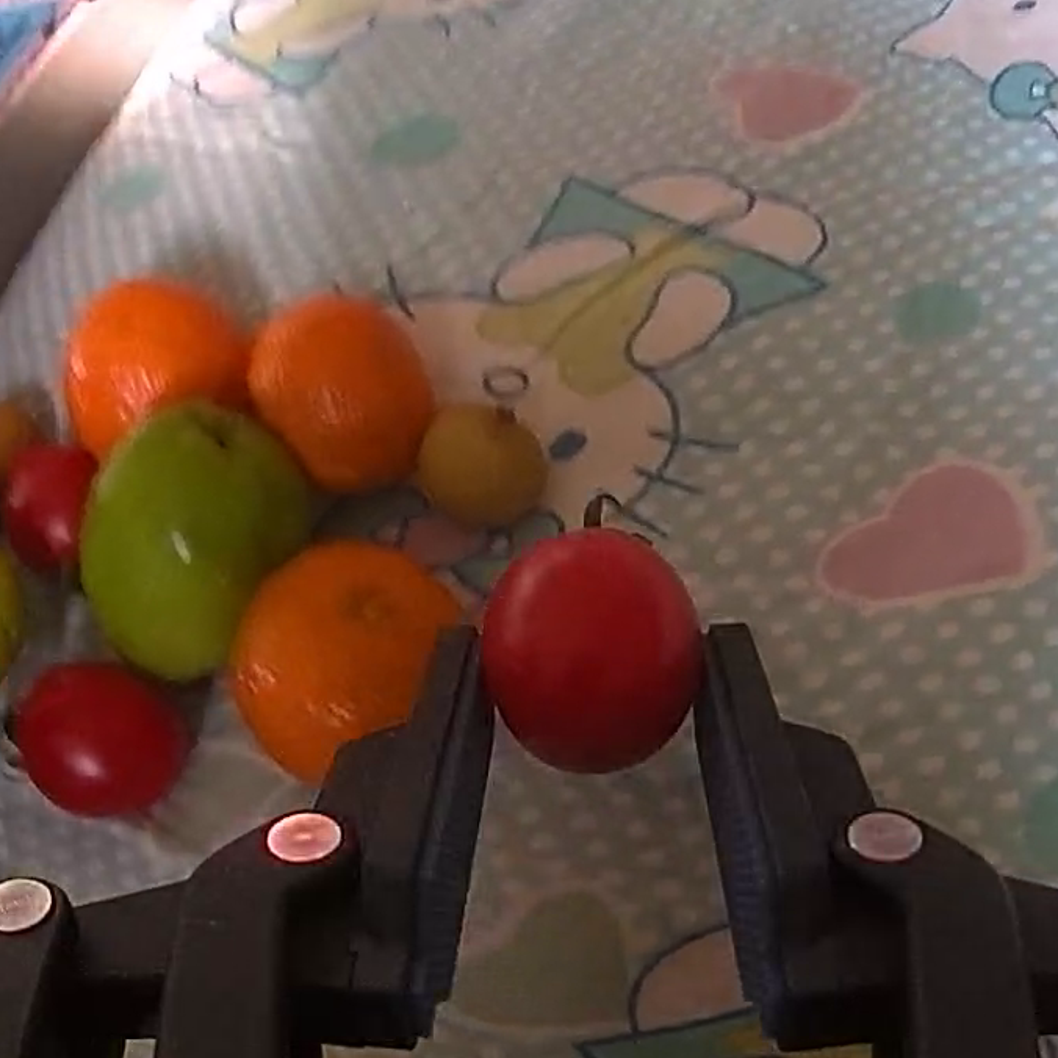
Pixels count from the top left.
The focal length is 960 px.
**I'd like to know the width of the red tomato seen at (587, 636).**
0.025 m.

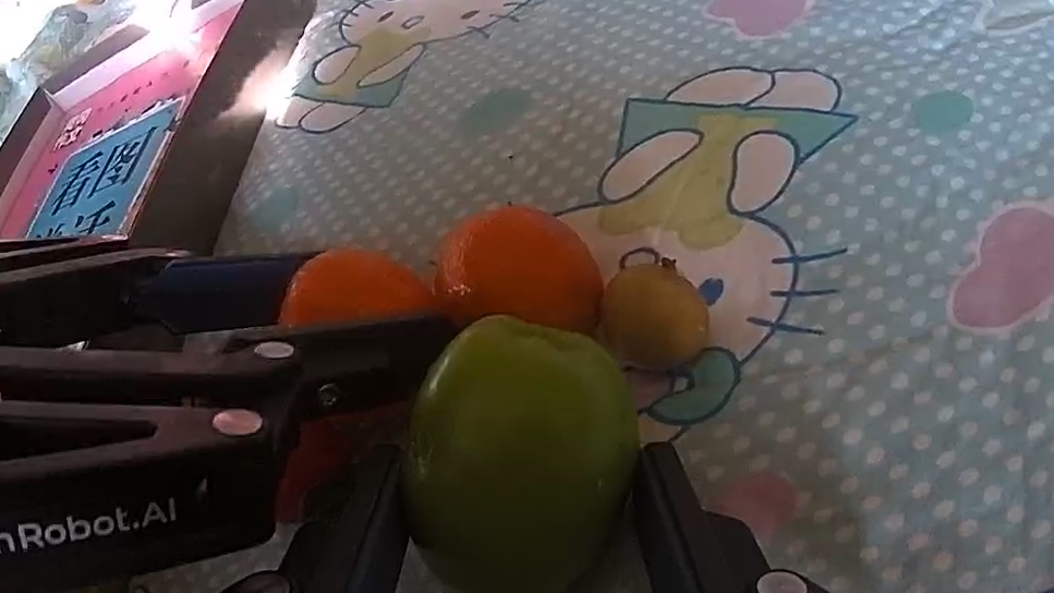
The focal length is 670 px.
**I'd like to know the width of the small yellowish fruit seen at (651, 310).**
0.022 m.

